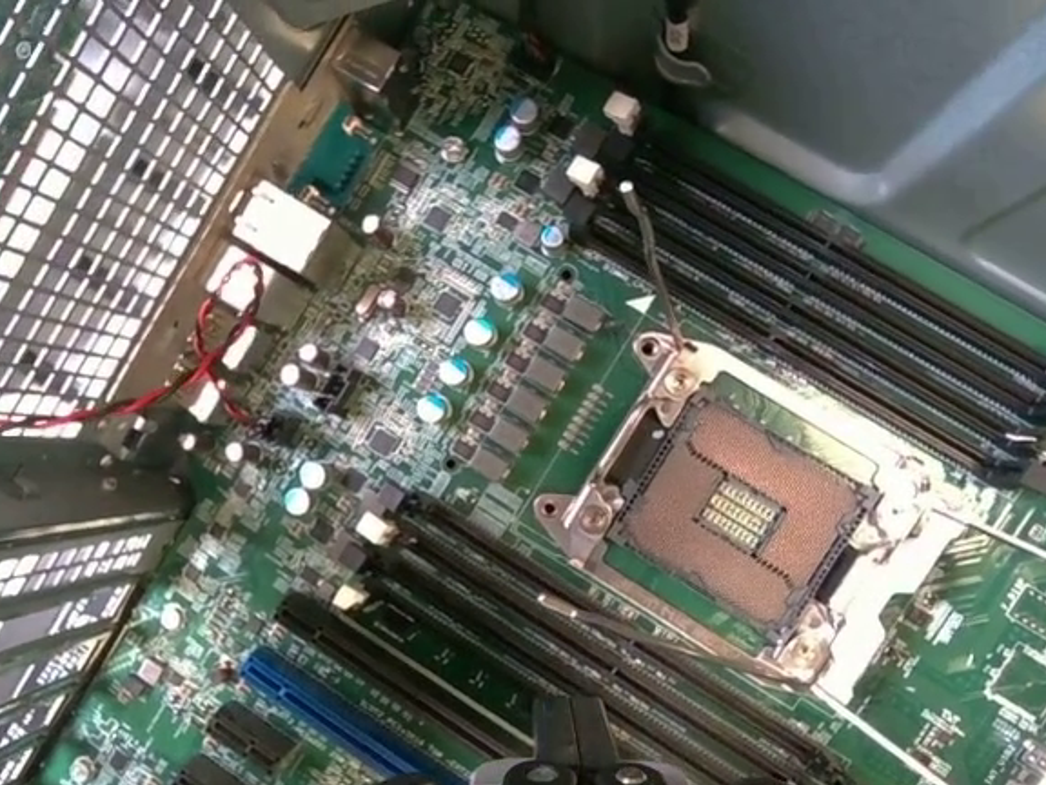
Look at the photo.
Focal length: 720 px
<question>The bare processor socket: how wide? Roughly is fine. Don't use digits.</question>
<answer>two inches</answer>
<question>How far does the bare processor socket lie from the point of view of this shot? Roughly is fine. Don't use digits.</question>
<answer>eight inches</answer>
